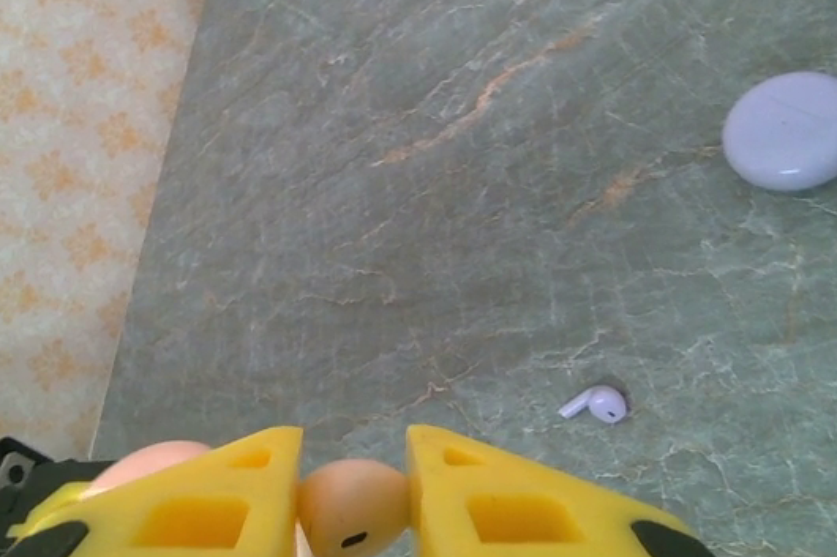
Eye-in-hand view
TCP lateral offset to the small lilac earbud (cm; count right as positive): 10.9
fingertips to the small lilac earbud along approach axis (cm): 14.9
